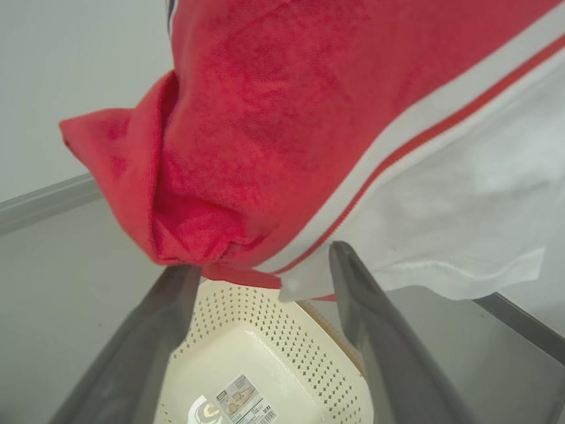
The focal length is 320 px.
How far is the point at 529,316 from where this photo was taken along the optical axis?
54.1 cm

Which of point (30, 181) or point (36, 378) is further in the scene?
point (30, 181)

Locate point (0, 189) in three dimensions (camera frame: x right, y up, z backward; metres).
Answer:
(-0.535, 0.045, -0.587)

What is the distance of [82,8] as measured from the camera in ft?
1.748

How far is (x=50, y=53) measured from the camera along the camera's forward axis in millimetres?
541

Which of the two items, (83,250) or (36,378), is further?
(83,250)

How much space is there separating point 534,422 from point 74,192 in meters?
0.934

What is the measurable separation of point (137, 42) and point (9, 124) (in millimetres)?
273

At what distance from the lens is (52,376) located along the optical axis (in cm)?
37.9

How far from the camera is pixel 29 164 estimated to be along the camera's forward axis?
603mm

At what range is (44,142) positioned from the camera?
23.79 inches

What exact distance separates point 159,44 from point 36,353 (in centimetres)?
58.9

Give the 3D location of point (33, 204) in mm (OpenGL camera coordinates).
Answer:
(-492, 15, -613)

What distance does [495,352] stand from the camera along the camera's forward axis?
53.5 centimetres

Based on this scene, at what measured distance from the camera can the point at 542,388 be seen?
496mm

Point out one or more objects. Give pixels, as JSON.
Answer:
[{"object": "sticker", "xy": [245, 398]}]

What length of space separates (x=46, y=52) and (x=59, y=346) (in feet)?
1.558
